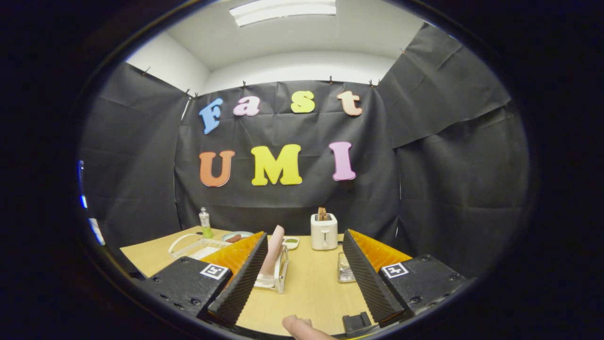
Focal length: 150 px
Depth reading at pixel (237, 93)? Answer in metres. A rough figure will do. Use a full sentence.
=> Measured from the camera, pixel (237, 93) is 1.08 m away.
Quick one: depth of pixel (352, 147)? Answer in metres. A rough figure will do. Use a full sentence.
=> The camera sees pixel (352, 147) at a depth of 1.03 m.
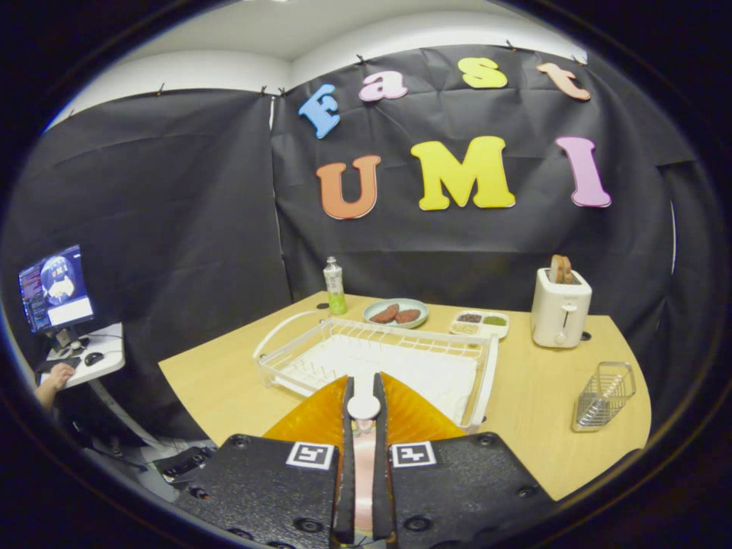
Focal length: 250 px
Depth reading at the green bottle at (334, 287)? Answer in metres. A rough figure will do. Use a full sentence.
=> Measured from the camera, the green bottle at (334, 287) is 0.78 m away.
Quick one: depth of the wooden table at (213, 380)? Answer in metres. A rough figure will do. Use a full sentence.
=> The camera sees the wooden table at (213, 380) at a depth of 0.41 m.
